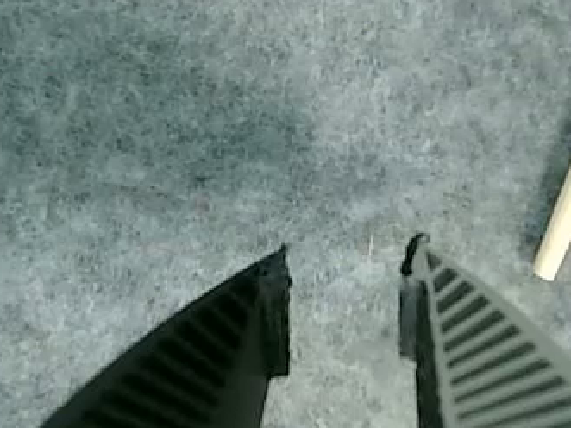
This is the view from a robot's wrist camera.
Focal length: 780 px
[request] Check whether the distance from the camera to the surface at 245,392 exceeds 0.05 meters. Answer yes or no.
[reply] Yes.
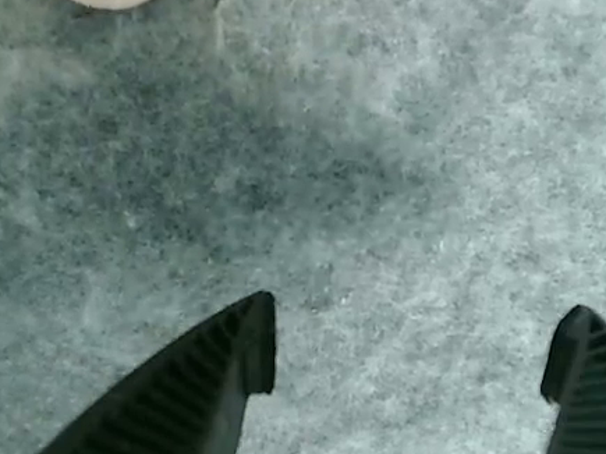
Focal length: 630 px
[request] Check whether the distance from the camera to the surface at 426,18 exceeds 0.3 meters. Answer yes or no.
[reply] No.
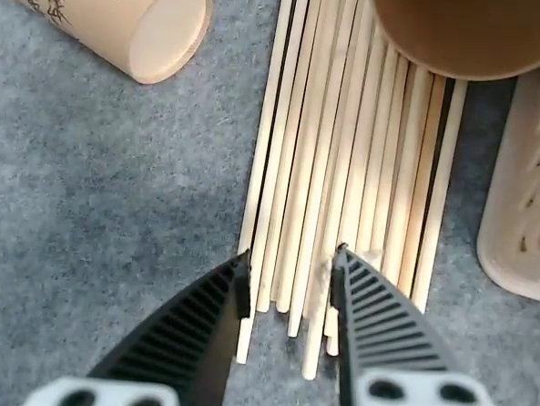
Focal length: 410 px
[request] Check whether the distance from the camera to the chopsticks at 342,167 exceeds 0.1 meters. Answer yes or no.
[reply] Yes.
